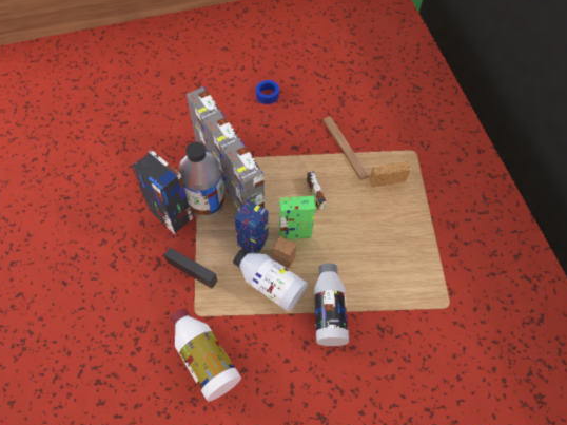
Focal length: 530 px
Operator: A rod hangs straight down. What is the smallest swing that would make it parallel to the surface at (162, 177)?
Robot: 90°
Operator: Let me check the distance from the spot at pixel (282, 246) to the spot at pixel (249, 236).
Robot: 56 millimetres
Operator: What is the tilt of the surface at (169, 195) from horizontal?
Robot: 90°
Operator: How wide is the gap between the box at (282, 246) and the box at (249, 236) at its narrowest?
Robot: 26 millimetres
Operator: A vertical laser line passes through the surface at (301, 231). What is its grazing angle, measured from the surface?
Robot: 0°
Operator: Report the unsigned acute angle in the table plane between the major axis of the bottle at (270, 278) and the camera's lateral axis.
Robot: 36°
